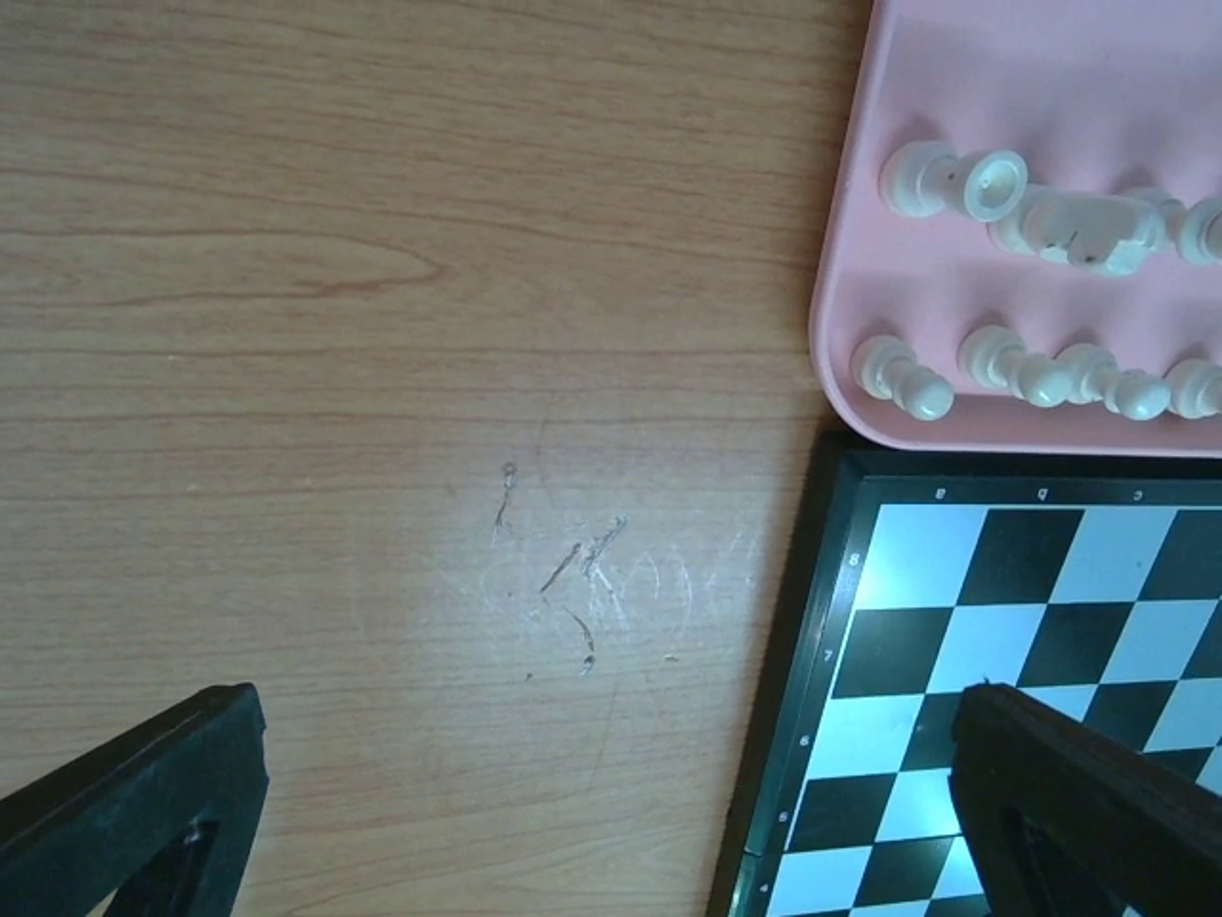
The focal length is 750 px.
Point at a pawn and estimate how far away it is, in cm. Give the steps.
Location: (888, 371)
Endpoints: (885, 398), (917, 363)
Size in the image = √((917 − 885)² + (398 − 363)²) = 47 px
Physical size ≈ 1.1 cm
Distance from the camera = focal length × physical size / size in the image = 750 × 1.1 / 47 = 17.6 cm
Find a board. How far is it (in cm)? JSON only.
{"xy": [1058, 577], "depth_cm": 21.5}
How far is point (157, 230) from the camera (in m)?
0.151
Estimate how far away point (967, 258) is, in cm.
18.3
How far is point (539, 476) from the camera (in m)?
0.189
